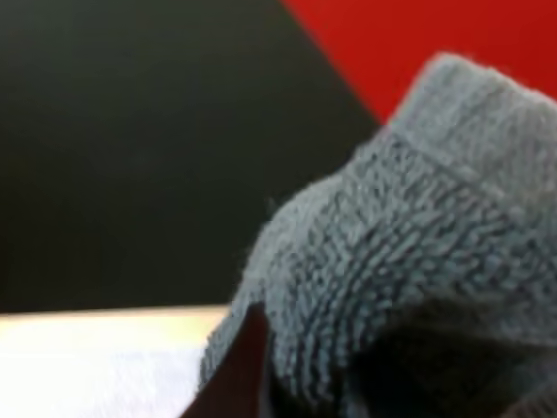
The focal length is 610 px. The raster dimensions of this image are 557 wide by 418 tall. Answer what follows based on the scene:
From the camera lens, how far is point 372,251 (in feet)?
0.30

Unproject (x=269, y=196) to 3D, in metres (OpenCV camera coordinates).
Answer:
(-0.010, -0.015, 0.706)

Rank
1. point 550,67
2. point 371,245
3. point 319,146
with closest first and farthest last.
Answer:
point 371,245 < point 550,67 < point 319,146

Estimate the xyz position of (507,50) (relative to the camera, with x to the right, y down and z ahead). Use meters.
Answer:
(0.189, -0.131, 0.510)

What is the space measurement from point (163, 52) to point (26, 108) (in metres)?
0.20

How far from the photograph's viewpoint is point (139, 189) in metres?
0.74

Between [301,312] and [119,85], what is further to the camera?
[119,85]

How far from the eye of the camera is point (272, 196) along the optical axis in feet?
2.31

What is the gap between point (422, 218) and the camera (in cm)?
9.2

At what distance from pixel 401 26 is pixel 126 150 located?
0.35 metres

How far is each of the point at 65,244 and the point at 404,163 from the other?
2.508ft

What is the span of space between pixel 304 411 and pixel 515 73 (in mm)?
491

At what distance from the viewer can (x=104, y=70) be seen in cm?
65.1

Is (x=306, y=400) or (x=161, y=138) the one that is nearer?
(x=306, y=400)

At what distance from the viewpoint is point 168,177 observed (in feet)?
2.37

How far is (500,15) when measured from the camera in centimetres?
49.2

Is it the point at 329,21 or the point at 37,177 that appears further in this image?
the point at 37,177

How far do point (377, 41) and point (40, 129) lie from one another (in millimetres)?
415

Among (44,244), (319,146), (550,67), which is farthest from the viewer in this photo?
(44,244)

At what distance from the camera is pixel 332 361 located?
0.09m

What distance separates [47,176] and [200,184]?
19.8cm

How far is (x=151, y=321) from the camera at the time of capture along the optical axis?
24.43 inches

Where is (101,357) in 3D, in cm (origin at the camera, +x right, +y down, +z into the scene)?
(-17.7, 14.9, 61.0)
